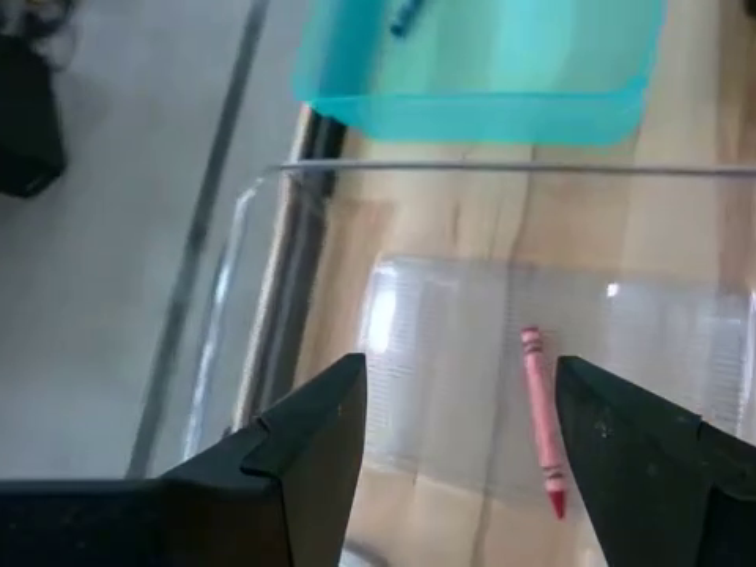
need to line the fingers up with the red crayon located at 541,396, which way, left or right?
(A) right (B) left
(A) right
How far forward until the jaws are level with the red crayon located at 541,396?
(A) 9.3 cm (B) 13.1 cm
(B) 13.1 cm
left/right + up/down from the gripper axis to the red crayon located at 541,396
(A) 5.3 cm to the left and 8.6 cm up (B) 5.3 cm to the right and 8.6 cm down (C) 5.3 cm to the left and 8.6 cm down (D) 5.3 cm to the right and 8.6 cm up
(B) 5.3 cm to the right and 8.6 cm down
